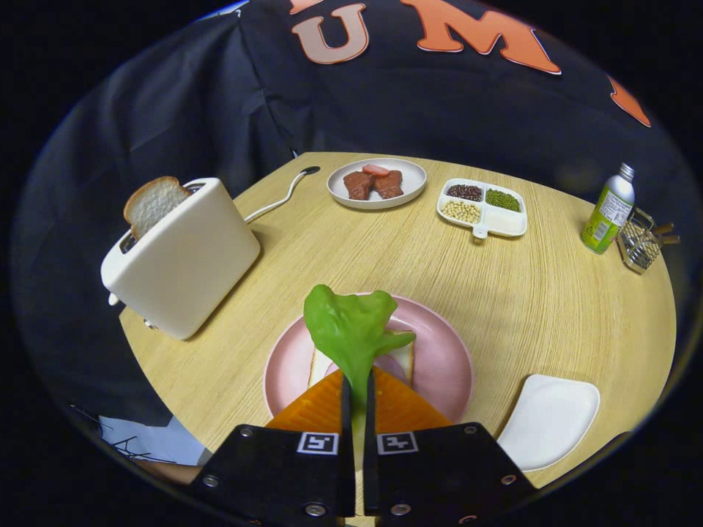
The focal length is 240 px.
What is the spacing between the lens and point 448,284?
0.292 metres

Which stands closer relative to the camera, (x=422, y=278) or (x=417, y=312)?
(x=417, y=312)

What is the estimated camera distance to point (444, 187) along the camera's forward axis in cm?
42.6

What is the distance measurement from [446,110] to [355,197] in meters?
0.421

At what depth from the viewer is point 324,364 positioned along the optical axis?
0.717 ft

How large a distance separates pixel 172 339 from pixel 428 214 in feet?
1.670

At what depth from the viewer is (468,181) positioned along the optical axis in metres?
0.434

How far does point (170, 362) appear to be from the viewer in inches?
10.67

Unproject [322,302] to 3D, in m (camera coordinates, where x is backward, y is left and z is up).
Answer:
(-0.155, 0.019, -0.029)

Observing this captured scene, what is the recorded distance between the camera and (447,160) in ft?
2.052

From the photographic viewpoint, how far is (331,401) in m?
0.097

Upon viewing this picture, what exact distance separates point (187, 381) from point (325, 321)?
0.289 metres

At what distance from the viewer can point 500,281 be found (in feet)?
0.905

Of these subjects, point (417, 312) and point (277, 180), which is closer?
point (417, 312)

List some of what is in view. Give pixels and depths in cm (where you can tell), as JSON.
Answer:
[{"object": "leafy greens", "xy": [350, 331], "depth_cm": 14.1}, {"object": "white tray", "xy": [554, 419]}, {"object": "divided dish", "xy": [483, 206], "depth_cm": 36.3}, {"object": "round wooden table", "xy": [543, 307], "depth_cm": 23.2}, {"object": "pink plate", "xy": [448, 359], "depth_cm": 20.5}, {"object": "white plate", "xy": [376, 185], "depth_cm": 46.5}]

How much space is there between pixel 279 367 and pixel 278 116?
3.484 ft

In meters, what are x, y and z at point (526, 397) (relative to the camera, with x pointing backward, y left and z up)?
(-0.156, -0.179, -0.156)

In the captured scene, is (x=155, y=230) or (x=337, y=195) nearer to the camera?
(x=155, y=230)
